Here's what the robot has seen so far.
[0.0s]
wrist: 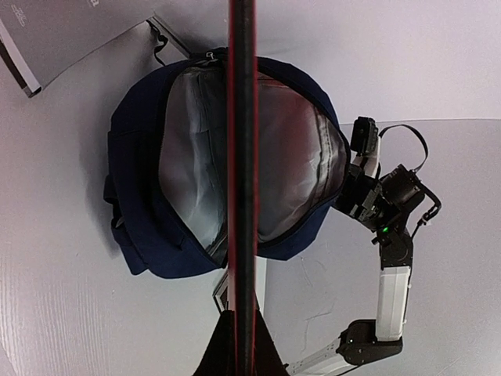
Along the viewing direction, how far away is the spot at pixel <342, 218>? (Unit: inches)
31.4
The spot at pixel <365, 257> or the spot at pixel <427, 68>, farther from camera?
spot at pixel <365, 257>
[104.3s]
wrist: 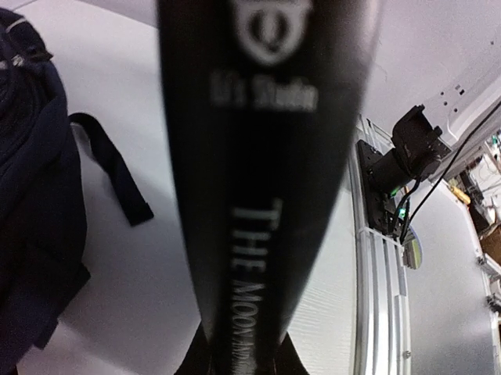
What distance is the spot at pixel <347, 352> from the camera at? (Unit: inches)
9.3
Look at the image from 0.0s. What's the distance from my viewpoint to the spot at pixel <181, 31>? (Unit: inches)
18.2
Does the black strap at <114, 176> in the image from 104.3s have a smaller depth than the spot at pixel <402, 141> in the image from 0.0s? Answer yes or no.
yes
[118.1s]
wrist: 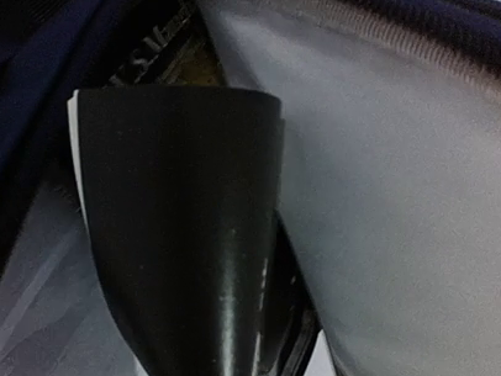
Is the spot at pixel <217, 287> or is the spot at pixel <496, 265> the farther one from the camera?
spot at pixel <496, 265>
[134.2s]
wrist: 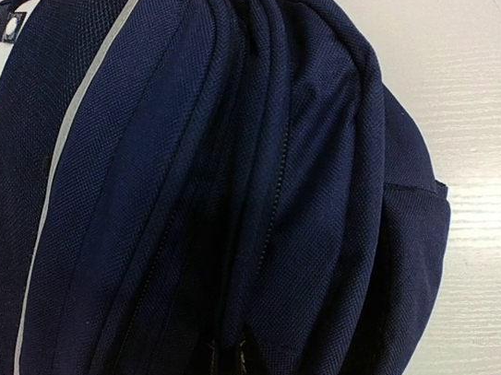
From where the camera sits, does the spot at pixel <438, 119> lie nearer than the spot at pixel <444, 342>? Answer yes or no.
no
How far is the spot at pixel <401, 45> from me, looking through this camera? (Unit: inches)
7.1
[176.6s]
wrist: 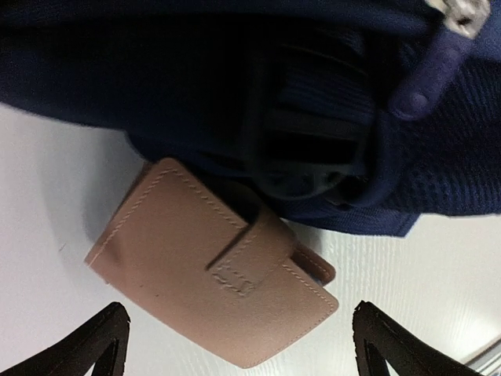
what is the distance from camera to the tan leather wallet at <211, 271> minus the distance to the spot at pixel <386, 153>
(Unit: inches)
1.6
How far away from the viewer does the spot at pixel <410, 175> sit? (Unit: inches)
2.7
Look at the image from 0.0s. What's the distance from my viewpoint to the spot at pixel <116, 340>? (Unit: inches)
11.6
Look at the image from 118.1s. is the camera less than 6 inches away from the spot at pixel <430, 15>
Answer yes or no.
yes
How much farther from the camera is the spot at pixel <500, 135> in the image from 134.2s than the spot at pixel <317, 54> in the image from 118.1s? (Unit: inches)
0.9
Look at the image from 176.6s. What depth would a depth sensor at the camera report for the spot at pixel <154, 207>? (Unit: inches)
3.9
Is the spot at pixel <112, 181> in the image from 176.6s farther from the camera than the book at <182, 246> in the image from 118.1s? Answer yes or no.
yes
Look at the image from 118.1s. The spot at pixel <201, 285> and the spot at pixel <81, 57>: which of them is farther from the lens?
spot at pixel <81, 57>
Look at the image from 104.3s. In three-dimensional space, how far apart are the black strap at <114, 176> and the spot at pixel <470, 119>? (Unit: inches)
17.0
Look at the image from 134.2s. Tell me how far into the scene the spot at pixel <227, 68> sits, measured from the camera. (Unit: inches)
3.9
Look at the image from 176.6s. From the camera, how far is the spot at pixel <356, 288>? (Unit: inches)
5.7
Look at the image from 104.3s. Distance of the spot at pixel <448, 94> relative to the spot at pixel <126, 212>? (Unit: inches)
16.2
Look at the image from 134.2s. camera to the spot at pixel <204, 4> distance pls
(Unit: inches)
4.0
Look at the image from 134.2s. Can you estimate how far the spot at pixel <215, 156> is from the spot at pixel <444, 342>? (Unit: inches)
6.4
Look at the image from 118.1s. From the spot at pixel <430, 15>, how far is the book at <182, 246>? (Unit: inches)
3.1
